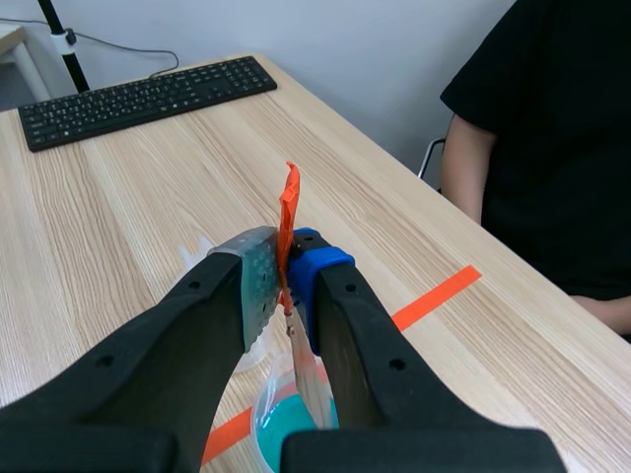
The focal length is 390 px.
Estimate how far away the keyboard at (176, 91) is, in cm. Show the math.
Real span ≈ 42.2 cm
Edge pixels: (23, 130), (265, 70)
Span in pixels = √((265 − 23)² + (130 − 70)²) = 249 px
Depth = focal length × real span ÷ span in pixels = 390 × 42.2 ÷ 249 = 66.1 cm
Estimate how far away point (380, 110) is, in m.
0.899
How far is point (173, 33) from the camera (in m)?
0.819
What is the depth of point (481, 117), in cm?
64.2
